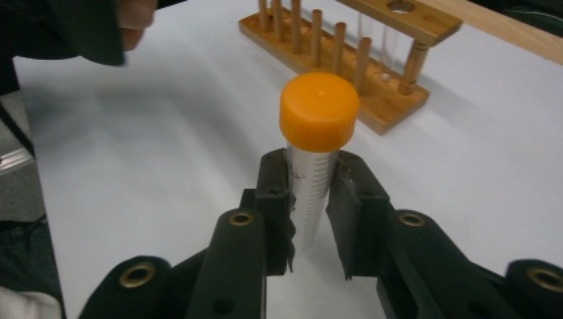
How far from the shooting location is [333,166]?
0.085 m

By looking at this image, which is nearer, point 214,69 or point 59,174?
point 59,174

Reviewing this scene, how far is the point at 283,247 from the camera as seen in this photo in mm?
78

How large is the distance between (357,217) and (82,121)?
32.1 cm

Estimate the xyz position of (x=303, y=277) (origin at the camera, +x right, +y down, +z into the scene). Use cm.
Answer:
(1.5, 8.0, 19.4)

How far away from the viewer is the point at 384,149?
0.256 meters

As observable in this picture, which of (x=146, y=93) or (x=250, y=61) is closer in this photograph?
(x=146, y=93)

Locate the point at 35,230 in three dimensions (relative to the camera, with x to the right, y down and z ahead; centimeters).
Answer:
(-25.9, 7.5, 30.2)

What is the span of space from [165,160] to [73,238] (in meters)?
0.091

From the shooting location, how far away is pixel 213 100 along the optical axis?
0.306 metres

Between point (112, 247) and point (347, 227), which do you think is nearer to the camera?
point (347, 227)

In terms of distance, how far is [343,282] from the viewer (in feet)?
0.627

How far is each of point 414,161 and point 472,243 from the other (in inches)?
2.97

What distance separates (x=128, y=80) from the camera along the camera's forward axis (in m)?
0.334

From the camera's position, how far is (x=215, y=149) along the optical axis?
0.265 m

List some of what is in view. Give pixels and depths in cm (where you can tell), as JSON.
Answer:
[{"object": "orange cap", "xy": [319, 112], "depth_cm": 5.8}, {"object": "clear tube", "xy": [310, 193]}, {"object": "rack", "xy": [345, 60]}]

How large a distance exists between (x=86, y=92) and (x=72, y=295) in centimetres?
22.6

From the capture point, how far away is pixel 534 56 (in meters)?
0.323
